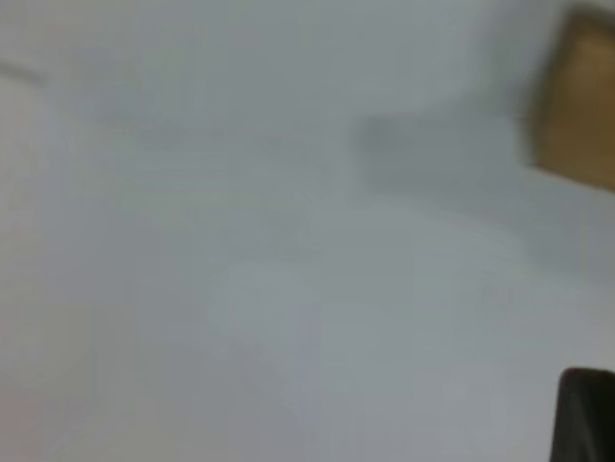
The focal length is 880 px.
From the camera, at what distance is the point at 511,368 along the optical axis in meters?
0.248

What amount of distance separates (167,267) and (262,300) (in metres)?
0.029

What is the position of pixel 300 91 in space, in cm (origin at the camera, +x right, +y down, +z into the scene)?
(-0.2, -3.6, 22.4)

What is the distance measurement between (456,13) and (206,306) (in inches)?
4.35

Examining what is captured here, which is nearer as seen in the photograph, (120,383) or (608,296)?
(608,296)

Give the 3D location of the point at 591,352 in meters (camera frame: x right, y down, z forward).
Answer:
(0.077, 0.033, 0.241)

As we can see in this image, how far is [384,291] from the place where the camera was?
0.804ft

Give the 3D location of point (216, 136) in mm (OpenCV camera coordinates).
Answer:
(-24, -25, 234)

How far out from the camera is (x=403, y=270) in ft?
0.791

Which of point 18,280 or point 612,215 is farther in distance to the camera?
point 18,280

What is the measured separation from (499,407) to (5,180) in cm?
15.5

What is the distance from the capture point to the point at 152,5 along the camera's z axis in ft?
0.722

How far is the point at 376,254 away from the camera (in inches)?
9.46

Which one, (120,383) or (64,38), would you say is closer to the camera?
(64,38)

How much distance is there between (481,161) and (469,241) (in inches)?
0.90

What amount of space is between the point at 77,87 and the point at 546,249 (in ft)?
0.430

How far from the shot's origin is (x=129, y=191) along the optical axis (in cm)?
24.6

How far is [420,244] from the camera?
0.776 feet

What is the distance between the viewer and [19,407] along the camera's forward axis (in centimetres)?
28.8

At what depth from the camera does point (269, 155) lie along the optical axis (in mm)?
233

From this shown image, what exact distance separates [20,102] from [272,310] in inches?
3.56
